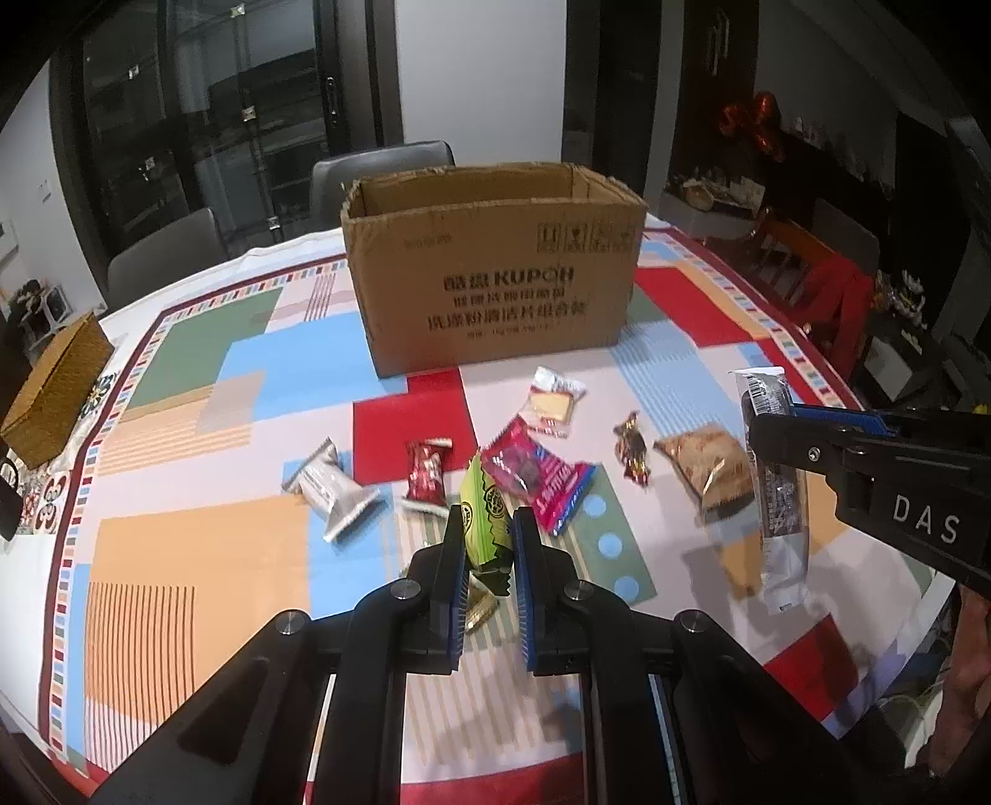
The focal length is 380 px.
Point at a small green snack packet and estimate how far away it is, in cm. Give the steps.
Location: (483, 507)
Endpoints: (463, 528), (508, 522)
Span in pixels = √((508 - 463)² + (528 - 522)²) = 45 px
Physical span ≈ 1.2 cm
Depth = focal length · physical span / span in pixels = 380 · 1.2 / 45 = 10.1 cm
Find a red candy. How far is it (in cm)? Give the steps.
Location: (552, 485)
Endpoints: (489, 445), (576, 503)
Span in pixels = √((576 - 489)² + (503 - 445)²) = 105 px
Physical span ≈ 6.8 cm
Depth = focal length · physical span / span in pixels = 380 · 6.8 / 105 = 24.6 cm
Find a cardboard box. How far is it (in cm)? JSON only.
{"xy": [500, 261], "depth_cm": 26.1}
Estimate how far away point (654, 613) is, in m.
0.198
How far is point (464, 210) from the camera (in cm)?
22.5
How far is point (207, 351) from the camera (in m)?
0.379
